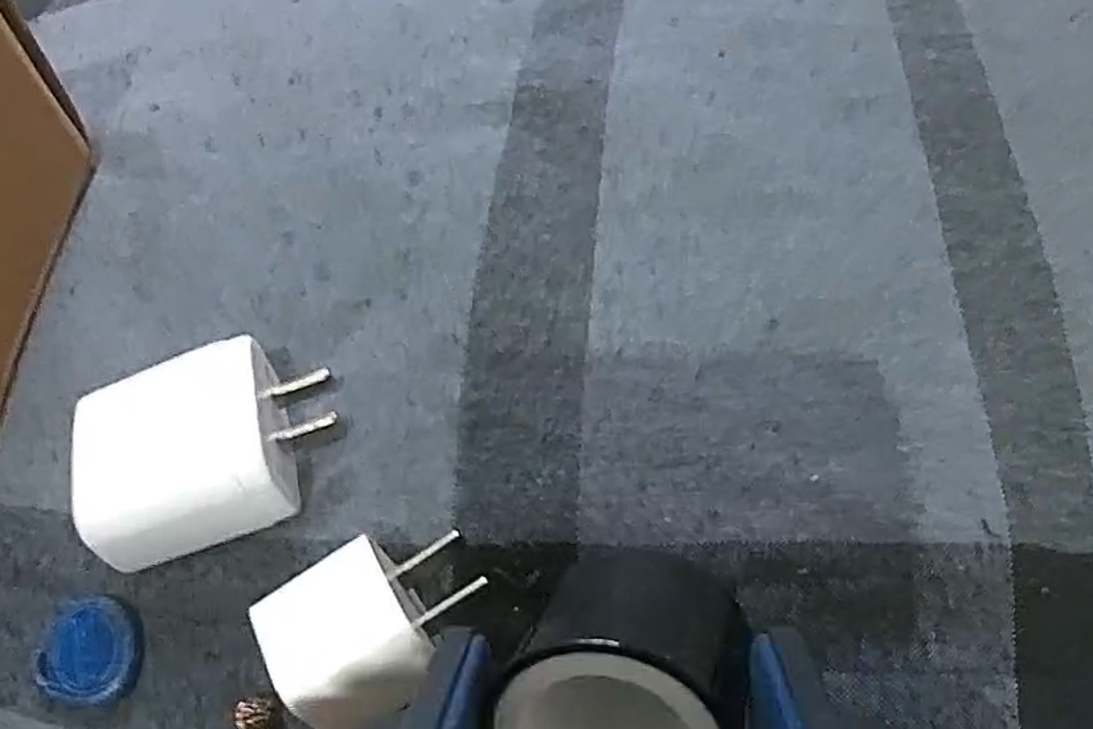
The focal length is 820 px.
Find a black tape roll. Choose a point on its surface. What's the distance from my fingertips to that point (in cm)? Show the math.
Where the fingertips would meet: at (630, 666), depth: about 12.9 cm
Black tape roll: at (625, 619), depth: about 11.0 cm
Ahead = object depth - fingertip depth = 11.0 - 12.9 = -1.9 cm
Right of the fingertips: about -0.1 cm
Down from the fingertips: about -1.2 cm
Total distance = sqrt(ahead^2 + right^2 + down^2) = sqrt((-1.9)^2 + (-0.1)^2 + (-1.2)^2) = 2.2 cm
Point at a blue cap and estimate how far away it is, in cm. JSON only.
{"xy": [89, 646], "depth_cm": 15.5}
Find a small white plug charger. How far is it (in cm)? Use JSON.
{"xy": [346, 642], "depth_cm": 13.8}
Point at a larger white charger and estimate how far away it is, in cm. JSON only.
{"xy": [181, 455], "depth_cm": 15.6}
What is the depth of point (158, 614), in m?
0.16
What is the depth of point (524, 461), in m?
0.17
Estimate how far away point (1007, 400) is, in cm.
17.1
